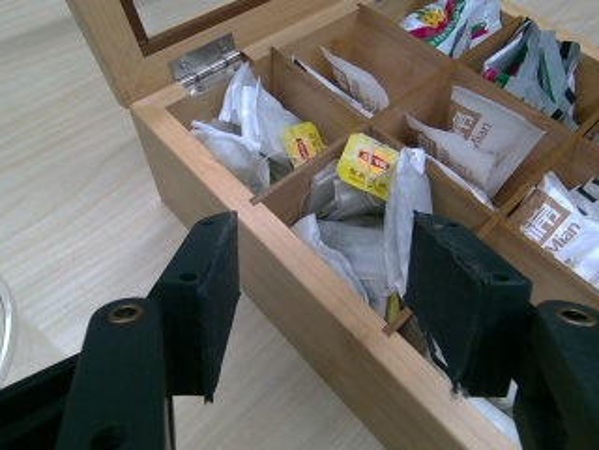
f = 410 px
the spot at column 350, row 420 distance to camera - 19 centimeters
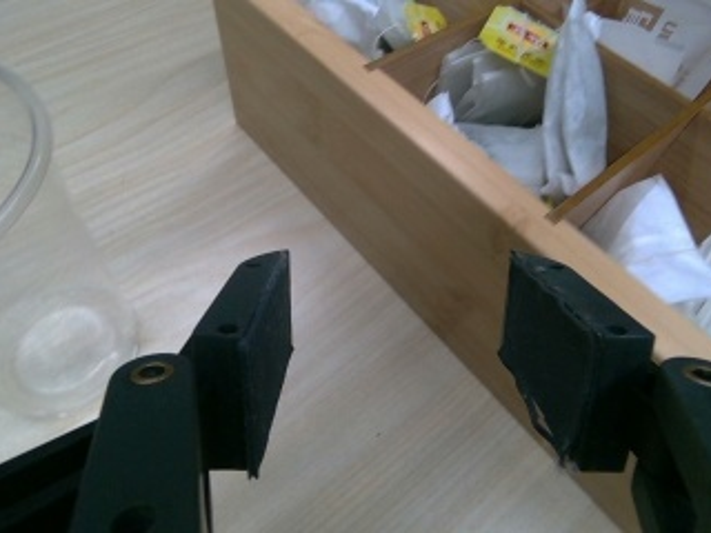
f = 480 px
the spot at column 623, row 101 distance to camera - 16 centimeters
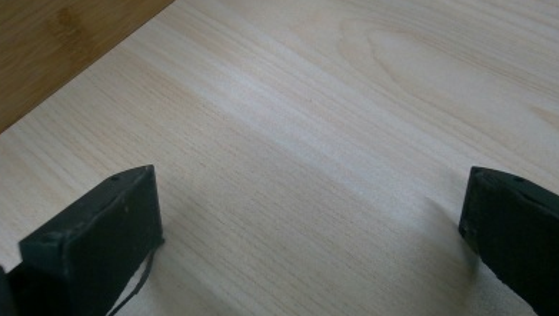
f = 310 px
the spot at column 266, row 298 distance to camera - 10 centimeters
